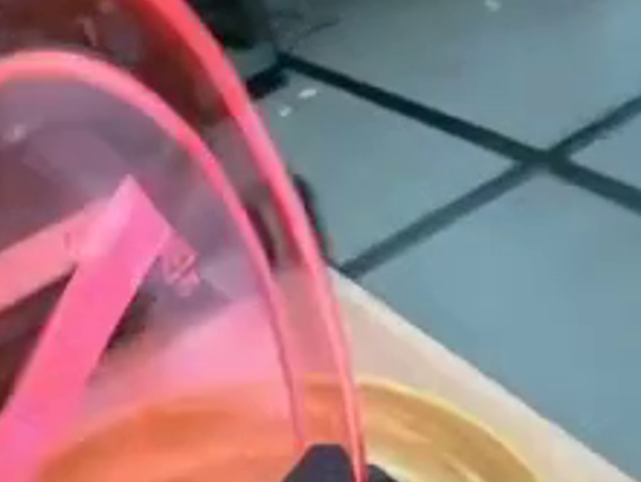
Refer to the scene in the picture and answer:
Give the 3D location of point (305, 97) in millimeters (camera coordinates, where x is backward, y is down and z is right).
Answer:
(-2735, -406, -49)

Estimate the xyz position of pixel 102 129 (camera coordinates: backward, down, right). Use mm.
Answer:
(-145, -17, -34)

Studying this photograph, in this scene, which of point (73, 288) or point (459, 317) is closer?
point (73, 288)

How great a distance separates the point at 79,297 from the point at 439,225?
1884 mm

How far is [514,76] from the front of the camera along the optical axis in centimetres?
251.4

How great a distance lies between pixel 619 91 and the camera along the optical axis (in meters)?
2.312

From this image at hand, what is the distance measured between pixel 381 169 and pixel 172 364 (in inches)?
85.77

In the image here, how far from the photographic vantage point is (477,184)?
7.015ft

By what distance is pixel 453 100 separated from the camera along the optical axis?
2494mm

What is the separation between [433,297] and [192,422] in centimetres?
170.0

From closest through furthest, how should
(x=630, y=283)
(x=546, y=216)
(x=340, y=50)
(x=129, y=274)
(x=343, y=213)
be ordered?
1. (x=129, y=274)
2. (x=630, y=283)
3. (x=546, y=216)
4. (x=343, y=213)
5. (x=340, y=50)

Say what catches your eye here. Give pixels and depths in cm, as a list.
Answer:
- pink plate [59,344]: 15.2 cm

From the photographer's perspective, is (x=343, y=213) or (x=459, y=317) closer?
(x=459, y=317)

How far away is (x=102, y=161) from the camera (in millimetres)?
145

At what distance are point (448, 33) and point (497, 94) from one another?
0.461 m

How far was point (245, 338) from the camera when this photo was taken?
12.9 cm

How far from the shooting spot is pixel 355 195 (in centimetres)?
223.0

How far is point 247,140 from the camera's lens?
0.122 meters
